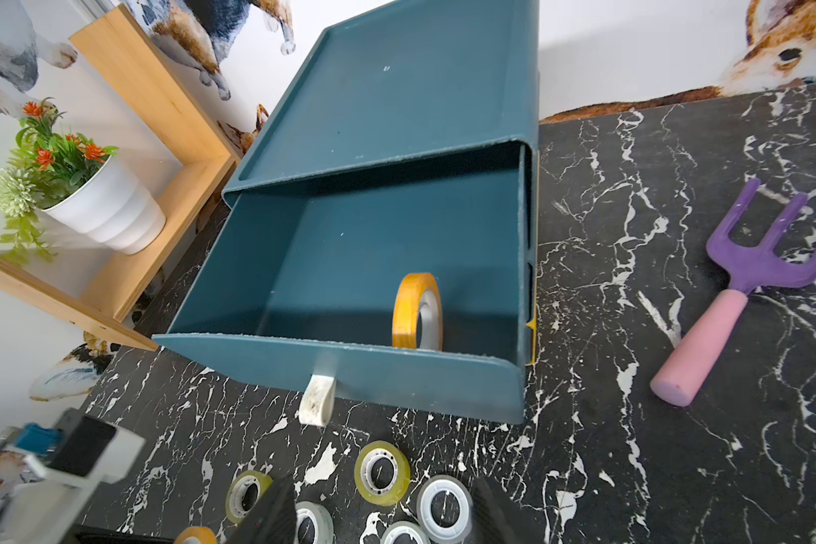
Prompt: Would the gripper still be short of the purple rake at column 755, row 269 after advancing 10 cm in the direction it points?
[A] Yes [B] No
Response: [A]

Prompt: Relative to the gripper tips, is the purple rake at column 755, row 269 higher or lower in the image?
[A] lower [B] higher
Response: [B]

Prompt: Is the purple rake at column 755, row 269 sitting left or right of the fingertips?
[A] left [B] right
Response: [B]

